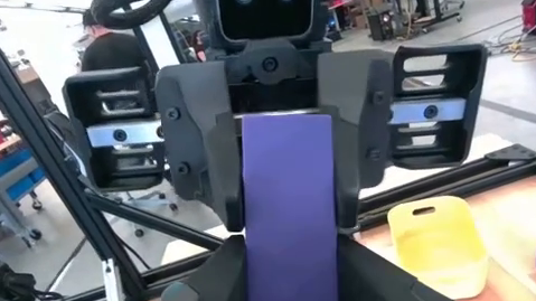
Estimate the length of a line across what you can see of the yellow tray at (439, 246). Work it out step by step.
Actual size ≈ 11.0 cm
Edges: (396, 259), (483, 241)
Size in pixels = sqrt((483 - 396)^2 + (259 - 241)^2) = 89 px
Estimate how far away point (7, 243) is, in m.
3.924
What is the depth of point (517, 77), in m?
3.042
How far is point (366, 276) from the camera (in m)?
0.077
